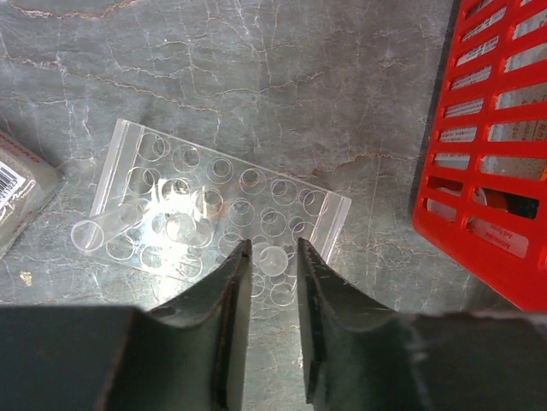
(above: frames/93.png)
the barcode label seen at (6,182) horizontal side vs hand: Left
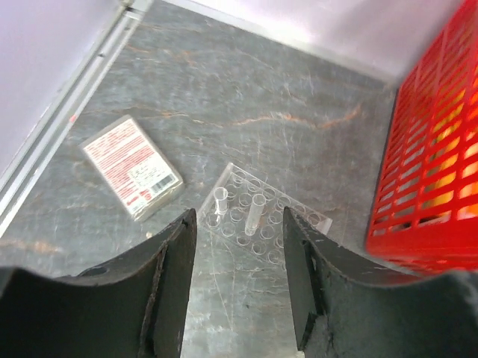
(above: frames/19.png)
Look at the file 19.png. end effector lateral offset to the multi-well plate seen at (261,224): Right 0.023 m
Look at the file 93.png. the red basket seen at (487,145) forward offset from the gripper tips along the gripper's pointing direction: 0.040 m
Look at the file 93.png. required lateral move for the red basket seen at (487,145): Right
